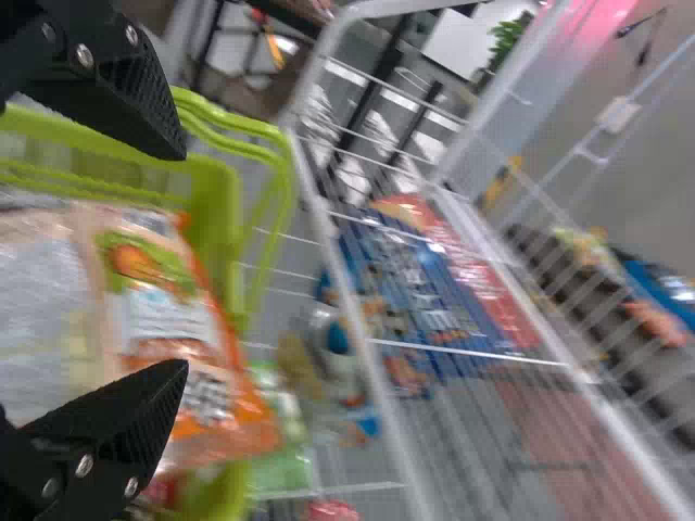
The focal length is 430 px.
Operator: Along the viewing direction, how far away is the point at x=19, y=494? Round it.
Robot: around 0.09m
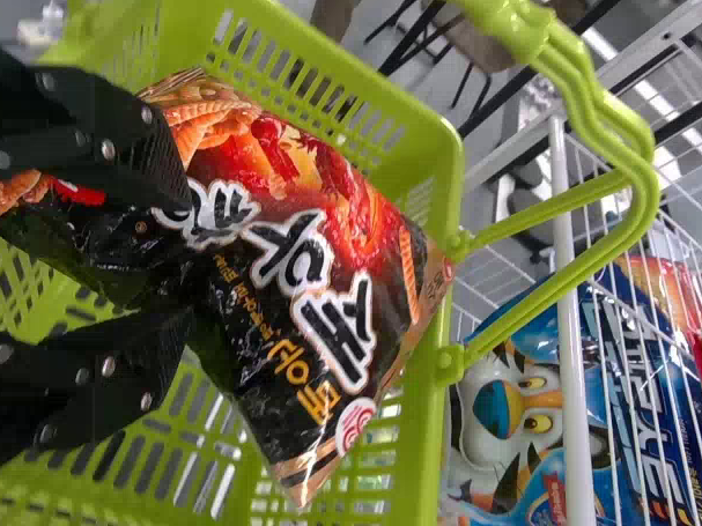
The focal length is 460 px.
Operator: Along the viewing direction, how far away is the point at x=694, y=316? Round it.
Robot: around 0.41m
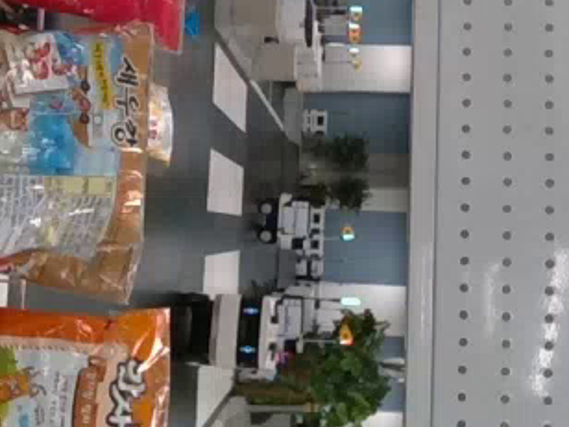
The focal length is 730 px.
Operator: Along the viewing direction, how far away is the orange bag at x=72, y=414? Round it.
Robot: around 0.43m
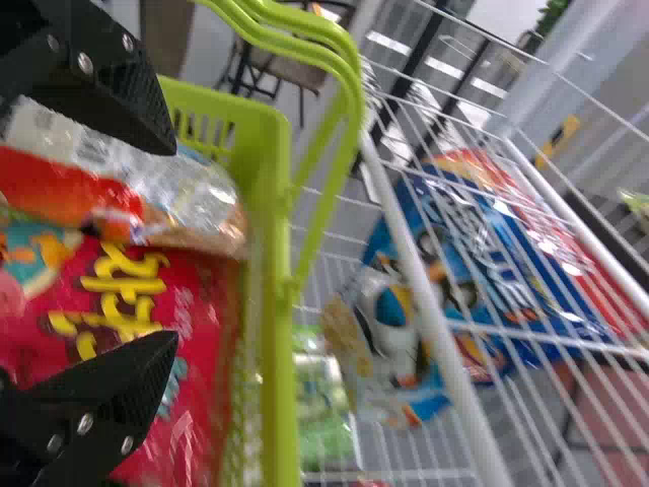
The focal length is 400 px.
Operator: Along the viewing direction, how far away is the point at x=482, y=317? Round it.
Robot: around 0.37m
